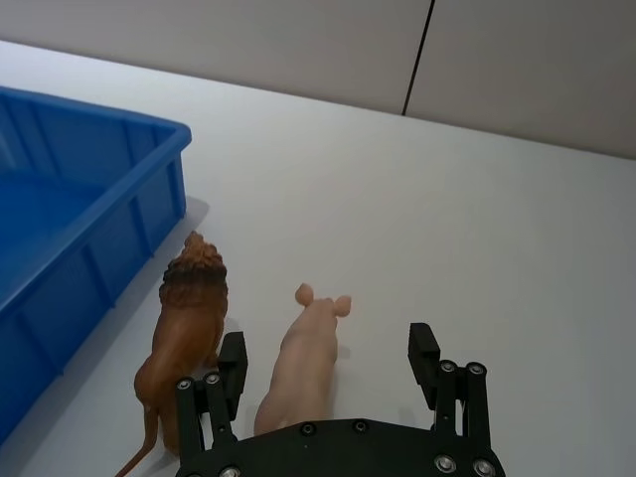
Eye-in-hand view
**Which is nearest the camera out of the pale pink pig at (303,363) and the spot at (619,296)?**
That would be the pale pink pig at (303,363).

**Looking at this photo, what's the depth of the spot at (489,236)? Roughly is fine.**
The camera is 35 cm from the spot at (489,236).

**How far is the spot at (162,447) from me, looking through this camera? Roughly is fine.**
Somewhere near 19 cm.

